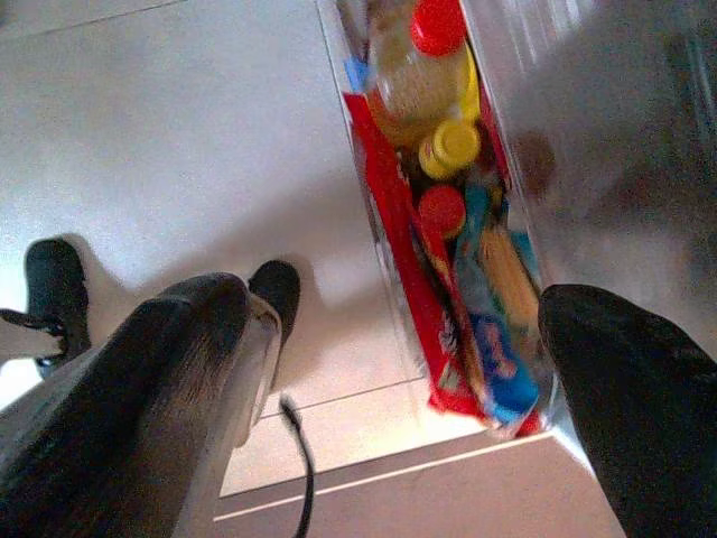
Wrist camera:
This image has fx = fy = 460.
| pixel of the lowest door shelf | (449,336) |
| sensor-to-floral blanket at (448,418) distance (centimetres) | no floral blanket in this image |
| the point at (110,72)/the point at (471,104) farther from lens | point at (110,72) |
